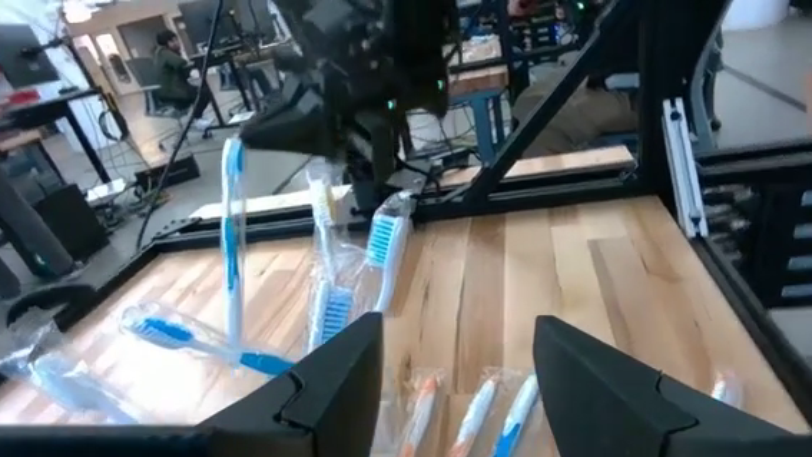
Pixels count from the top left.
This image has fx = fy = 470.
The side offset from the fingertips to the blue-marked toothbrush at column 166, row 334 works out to 0.152 meters to the left.
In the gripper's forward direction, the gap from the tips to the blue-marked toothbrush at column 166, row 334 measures 0.132 meters.
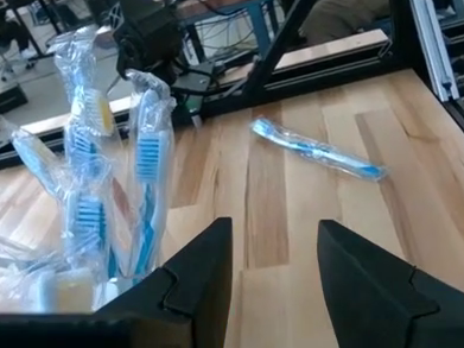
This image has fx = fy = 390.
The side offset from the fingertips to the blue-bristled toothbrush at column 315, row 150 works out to 0.075 meters to the right.
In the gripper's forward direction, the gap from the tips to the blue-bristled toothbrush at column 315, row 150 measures 0.329 meters.
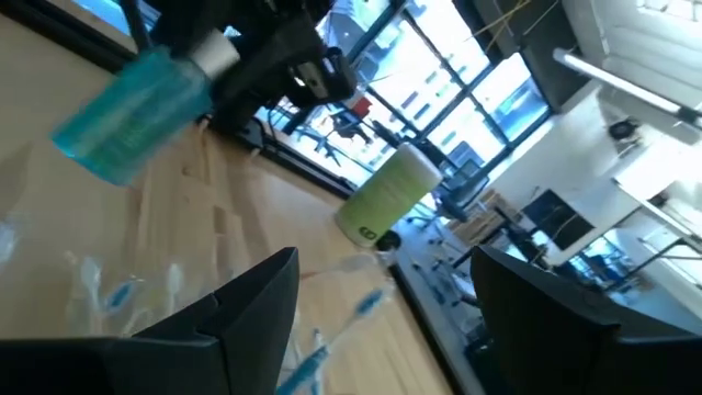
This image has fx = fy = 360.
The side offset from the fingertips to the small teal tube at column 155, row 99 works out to 0.104 meters to the left.
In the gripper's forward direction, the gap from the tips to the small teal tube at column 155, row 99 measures 0.072 meters.
